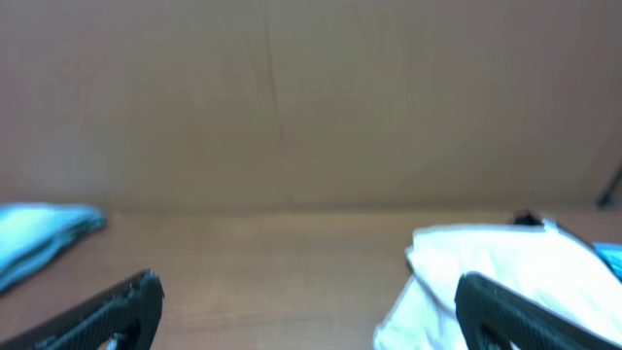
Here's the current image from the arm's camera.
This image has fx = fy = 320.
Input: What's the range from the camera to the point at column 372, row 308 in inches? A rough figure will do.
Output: 19 inches.
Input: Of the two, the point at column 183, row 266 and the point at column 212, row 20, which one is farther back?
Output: The point at column 183, row 266.
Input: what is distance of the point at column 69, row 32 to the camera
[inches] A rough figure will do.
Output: 21 inches.
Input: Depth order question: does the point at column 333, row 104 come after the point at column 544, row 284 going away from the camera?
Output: Yes.
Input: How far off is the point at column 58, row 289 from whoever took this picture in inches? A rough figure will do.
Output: 23 inches.
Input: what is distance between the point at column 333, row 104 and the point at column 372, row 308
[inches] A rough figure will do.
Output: 14 inches.
